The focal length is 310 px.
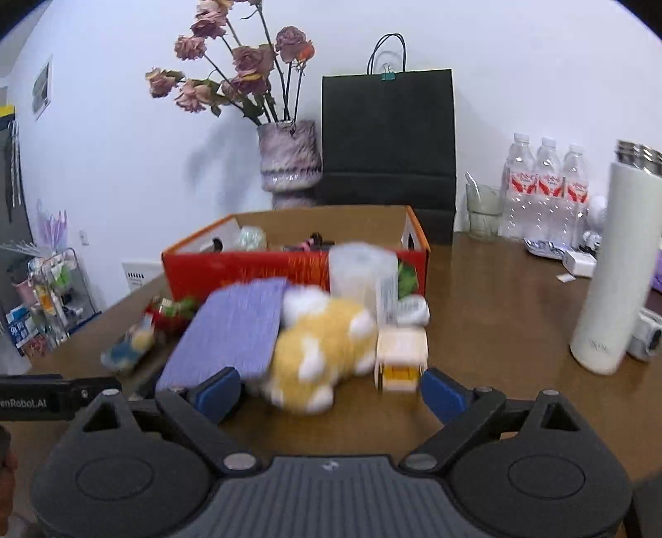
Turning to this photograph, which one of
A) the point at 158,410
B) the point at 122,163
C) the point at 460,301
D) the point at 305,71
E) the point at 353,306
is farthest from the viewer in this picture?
the point at 122,163

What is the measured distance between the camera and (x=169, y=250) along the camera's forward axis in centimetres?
35.8

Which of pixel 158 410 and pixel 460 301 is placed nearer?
pixel 158 410

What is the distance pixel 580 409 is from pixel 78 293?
2.077 m

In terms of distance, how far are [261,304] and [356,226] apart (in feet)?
1.002

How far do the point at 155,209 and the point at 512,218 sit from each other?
3.409ft

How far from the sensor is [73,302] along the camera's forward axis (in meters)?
1.367

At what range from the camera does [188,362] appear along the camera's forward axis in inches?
8.13

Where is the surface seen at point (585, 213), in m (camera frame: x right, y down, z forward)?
(0.506, -0.167, 0.447)

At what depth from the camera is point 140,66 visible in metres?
0.660

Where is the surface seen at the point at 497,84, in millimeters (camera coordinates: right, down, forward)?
(325, -421, 438)

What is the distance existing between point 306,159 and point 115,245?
1.022 meters

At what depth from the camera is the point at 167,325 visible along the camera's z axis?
292 mm

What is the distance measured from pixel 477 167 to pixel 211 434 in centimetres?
64.8

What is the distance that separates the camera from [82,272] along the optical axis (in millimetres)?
1295

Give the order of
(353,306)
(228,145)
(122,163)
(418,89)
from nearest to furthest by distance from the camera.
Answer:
(353,306)
(418,89)
(228,145)
(122,163)

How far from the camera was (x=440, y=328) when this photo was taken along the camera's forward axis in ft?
0.972

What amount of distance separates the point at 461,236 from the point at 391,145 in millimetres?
226

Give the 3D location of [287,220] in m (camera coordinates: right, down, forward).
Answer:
(-0.080, -0.136, 0.531)

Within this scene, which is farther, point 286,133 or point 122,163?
point 122,163

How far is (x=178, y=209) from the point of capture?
86.0cm

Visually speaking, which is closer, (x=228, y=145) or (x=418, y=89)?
(x=418, y=89)

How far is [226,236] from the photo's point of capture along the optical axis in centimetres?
50.1
